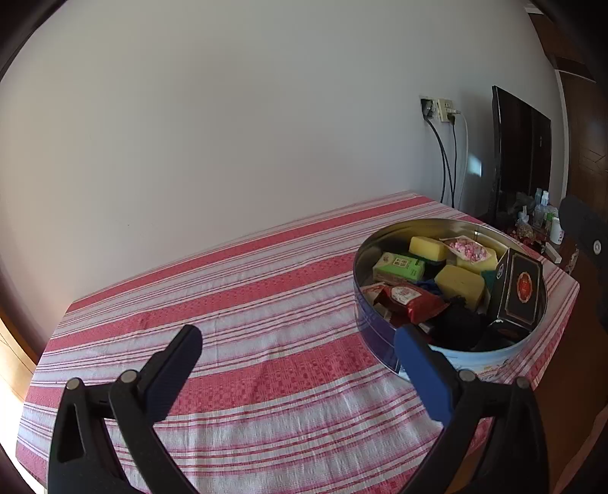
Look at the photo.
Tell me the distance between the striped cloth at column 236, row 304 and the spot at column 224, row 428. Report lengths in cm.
20.6

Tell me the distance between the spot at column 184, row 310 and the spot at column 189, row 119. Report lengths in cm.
41.0

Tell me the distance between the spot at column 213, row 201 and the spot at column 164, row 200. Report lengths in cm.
12.6

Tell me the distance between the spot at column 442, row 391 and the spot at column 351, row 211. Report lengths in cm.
56.8

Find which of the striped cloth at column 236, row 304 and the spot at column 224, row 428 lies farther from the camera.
striped cloth at column 236, row 304

